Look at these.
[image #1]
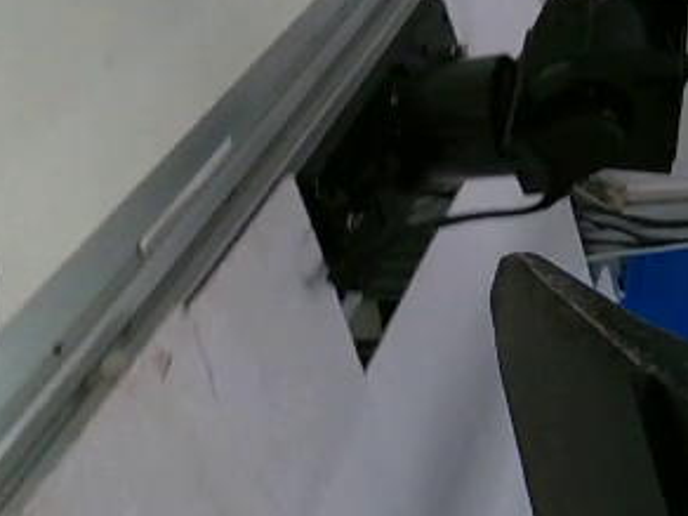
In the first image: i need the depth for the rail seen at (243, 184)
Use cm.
The rail seen at (243, 184) sits about 38.2 centimetres away.
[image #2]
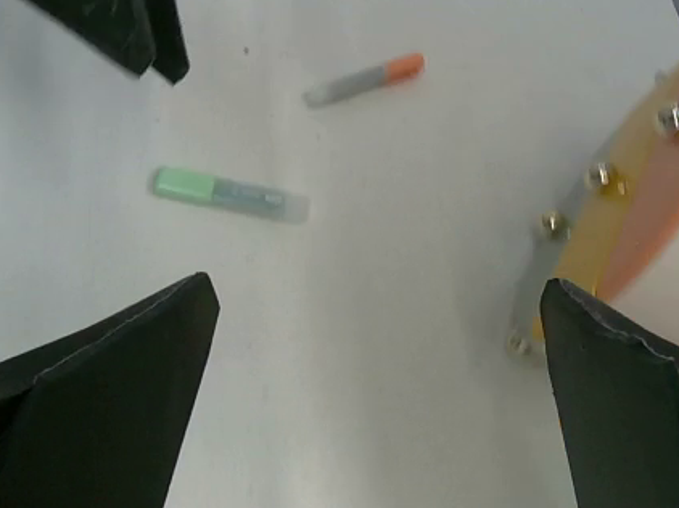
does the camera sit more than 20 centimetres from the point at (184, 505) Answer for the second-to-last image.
Yes.
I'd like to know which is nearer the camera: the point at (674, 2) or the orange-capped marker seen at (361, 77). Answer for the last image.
Going with the orange-capped marker seen at (361, 77).
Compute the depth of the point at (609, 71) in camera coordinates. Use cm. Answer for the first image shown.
I'd estimate 38.8 centimetres.
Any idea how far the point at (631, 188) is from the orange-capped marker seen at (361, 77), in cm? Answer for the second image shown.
My estimate is 28.6 centimetres.
